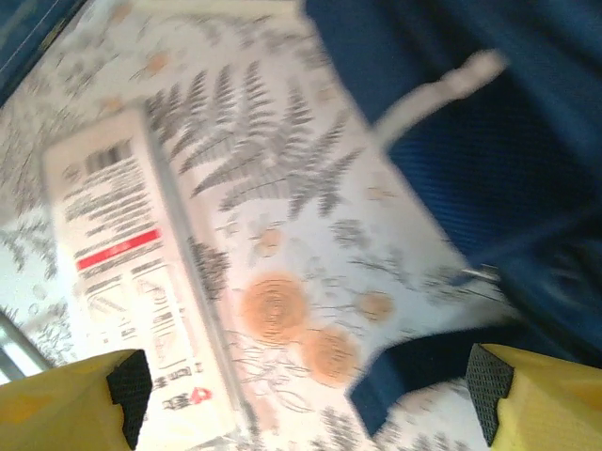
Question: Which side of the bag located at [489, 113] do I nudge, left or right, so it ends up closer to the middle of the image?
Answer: right

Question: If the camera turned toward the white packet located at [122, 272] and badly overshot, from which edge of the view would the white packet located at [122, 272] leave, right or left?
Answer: right

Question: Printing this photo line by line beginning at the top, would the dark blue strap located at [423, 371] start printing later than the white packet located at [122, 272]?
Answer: yes

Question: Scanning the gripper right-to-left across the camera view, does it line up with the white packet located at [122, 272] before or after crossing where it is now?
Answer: after

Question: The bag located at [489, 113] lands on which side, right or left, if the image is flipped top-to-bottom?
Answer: right

